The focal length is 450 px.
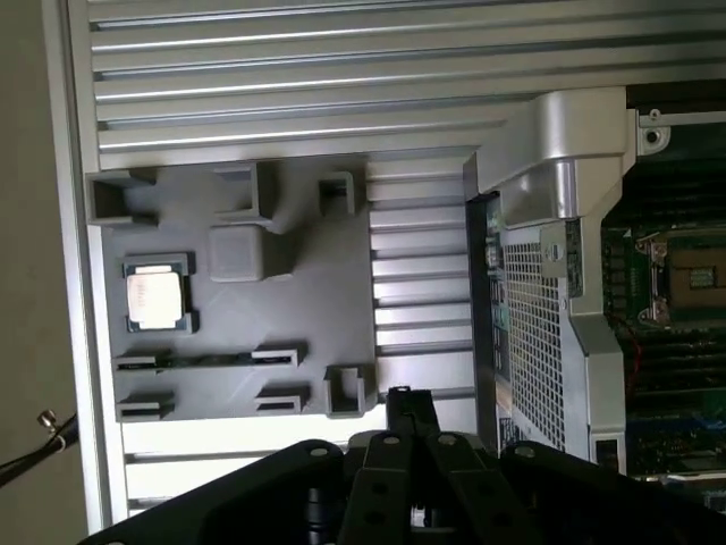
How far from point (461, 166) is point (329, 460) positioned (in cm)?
29.9

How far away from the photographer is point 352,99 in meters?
0.356

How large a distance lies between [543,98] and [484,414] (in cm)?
23.5

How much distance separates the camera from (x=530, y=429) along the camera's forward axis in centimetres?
26.7

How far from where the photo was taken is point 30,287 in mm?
1219

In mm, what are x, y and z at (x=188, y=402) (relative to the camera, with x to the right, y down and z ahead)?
(-138, 100, 354)

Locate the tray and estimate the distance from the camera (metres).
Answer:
(305, 284), 0.353 metres

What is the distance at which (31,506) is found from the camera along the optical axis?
1.238 meters

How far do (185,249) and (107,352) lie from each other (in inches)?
4.19

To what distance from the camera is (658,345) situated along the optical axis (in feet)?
1.133

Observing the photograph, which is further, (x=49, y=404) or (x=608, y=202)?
(x=49, y=404)

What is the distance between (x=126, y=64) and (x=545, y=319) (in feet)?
1.198

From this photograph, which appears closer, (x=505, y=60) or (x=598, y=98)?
(x=598, y=98)

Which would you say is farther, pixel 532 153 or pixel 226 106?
pixel 226 106

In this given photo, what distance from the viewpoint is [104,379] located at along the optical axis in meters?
0.360

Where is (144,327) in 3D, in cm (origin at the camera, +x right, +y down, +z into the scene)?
(-16.8, 3.9, 34.2)

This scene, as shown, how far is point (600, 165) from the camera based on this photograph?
19.6 centimetres

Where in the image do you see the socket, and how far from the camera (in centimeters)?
(691, 275), 34.3 centimeters

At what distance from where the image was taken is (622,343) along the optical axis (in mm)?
346
